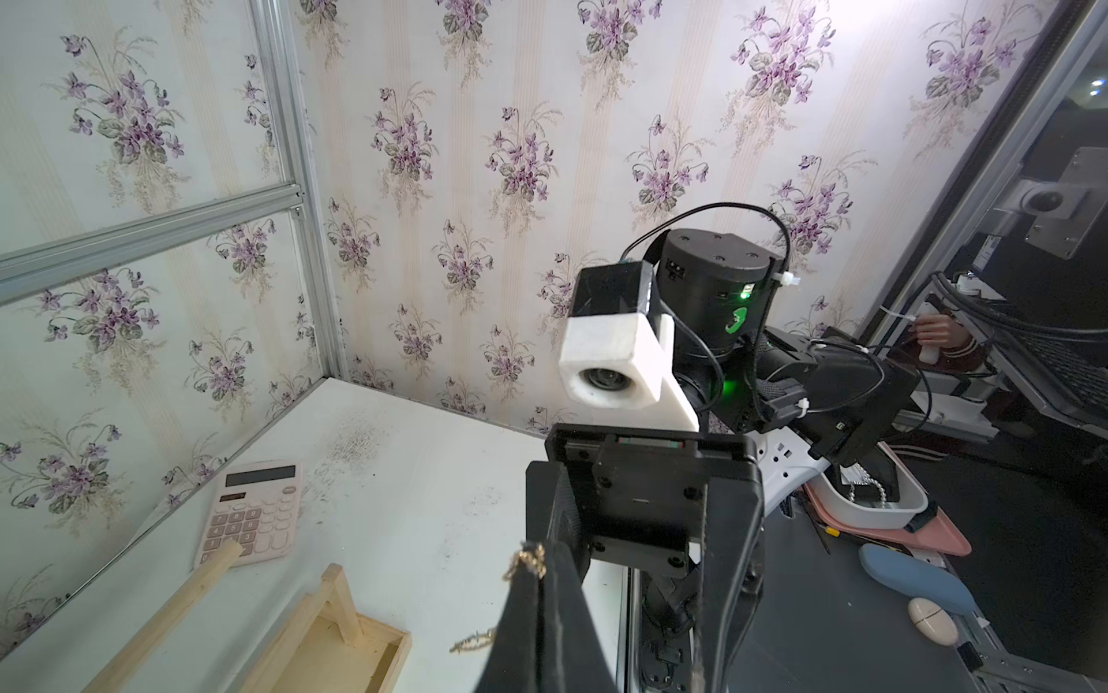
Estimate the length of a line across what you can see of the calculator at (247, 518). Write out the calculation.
Physical size ~ 14.9 cm
Edge pixels: (247, 464), (247, 563)
Size in the image = 563 - 464 = 99 px
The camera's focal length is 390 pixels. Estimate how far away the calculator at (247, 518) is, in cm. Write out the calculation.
Depth = focal length * physical size / size in the image = 390 * 14.9 / 99 = 58.7 cm
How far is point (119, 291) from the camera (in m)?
0.513
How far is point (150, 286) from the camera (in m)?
0.545
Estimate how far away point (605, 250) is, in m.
0.687
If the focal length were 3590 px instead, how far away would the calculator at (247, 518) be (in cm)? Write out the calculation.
Depth = focal length * physical size / size in the image = 3590 * 14.9 / 99 = 540.3 cm
